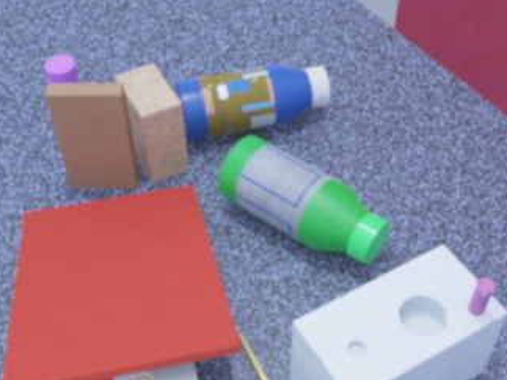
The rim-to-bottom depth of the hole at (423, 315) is 1.4 centimeters.
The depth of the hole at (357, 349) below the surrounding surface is 0.4 centimeters.
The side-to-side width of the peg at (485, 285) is 0.9 centimeters.
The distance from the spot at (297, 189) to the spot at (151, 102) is 11.4 centimeters.
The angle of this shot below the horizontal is 48 degrees.
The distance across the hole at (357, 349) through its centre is 1.0 centimeters.
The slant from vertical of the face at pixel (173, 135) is 0 degrees.
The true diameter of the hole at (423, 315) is 2.6 centimeters.
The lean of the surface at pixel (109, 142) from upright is 0 degrees.
